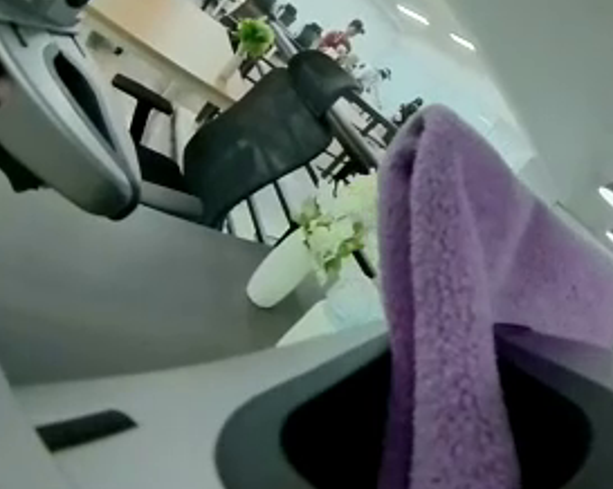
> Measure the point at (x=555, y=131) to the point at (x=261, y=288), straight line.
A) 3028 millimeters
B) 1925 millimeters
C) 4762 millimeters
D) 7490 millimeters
C) 4762 millimeters
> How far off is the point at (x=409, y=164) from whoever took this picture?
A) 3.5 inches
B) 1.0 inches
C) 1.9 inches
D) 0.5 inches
A) 3.5 inches
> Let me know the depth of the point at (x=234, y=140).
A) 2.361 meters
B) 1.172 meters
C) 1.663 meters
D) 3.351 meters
B) 1.172 meters
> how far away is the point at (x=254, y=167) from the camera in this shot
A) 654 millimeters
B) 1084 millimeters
B) 1084 millimeters
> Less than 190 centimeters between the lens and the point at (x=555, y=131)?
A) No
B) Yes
A) No
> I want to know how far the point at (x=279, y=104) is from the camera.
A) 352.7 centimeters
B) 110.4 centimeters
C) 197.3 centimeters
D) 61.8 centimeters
B) 110.4 centimeters
